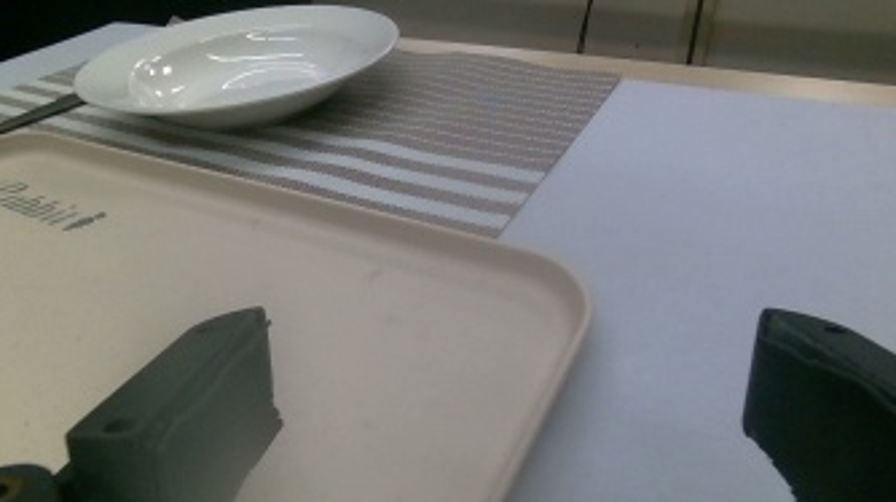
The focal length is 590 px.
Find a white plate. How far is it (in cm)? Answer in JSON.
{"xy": [237, 68], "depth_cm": 43.9}
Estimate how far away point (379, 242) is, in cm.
25.5
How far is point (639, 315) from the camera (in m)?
0.22
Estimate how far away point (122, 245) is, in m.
0.27
